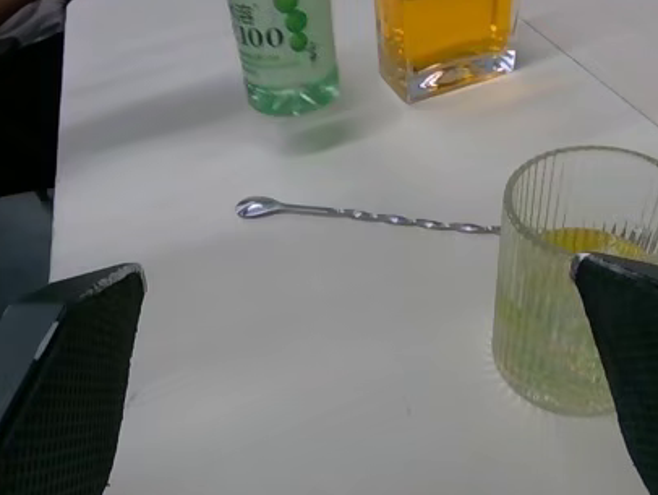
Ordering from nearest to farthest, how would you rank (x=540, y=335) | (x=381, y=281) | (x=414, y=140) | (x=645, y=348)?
(x=645, y=348) → (x=540, y=335) → (x=381, y=281) → (x=414, y=140)

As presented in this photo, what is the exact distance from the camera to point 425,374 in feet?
1.004

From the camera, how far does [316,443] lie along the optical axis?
0.285 meters

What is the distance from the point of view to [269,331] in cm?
33.1

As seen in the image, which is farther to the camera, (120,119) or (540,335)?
(120,119)

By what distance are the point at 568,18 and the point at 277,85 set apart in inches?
10.59

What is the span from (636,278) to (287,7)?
0.346 metres

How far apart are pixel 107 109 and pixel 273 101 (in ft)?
0.509

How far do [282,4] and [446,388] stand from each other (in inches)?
9.77

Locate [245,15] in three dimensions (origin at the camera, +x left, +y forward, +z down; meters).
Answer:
(0.053, 0.398, -0.147)

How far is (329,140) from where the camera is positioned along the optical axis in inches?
17.51

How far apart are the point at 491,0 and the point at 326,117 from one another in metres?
0.138

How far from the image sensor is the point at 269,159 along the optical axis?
43.5 cm

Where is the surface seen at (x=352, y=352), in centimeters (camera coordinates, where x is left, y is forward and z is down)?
(-1.1, 31.8, 5.2)

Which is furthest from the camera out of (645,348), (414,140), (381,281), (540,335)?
(414,140)

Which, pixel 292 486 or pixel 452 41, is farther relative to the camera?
pixel 452 41

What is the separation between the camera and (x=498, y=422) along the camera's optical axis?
28.5cm

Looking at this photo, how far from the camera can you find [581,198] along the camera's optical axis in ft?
0.906

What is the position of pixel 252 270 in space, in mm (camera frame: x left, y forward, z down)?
(45, 363, 13)

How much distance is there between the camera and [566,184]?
0.270m

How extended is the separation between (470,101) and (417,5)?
82 mm

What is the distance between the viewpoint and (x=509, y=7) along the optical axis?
0.441 metres

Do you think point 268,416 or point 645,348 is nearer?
point 645,348
